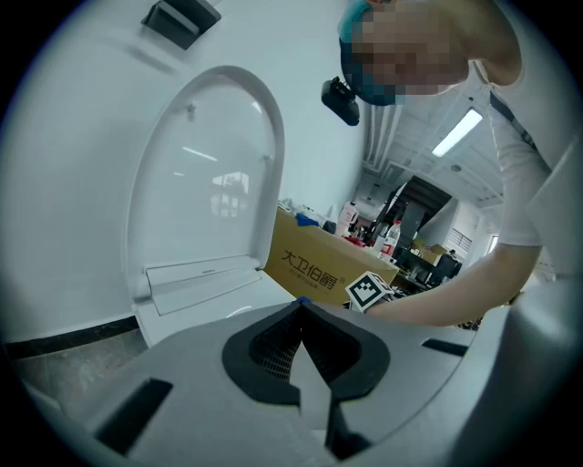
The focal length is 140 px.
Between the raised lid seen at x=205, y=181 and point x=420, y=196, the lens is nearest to the raised lid seen at x=205, y=181.
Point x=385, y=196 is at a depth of 3.85 m.
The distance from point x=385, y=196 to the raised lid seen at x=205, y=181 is 4.86 m.
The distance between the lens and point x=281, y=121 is 0.35 m.
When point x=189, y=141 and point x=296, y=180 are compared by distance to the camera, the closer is point x=189, y=141.
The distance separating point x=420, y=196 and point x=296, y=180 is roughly 4.09 m.
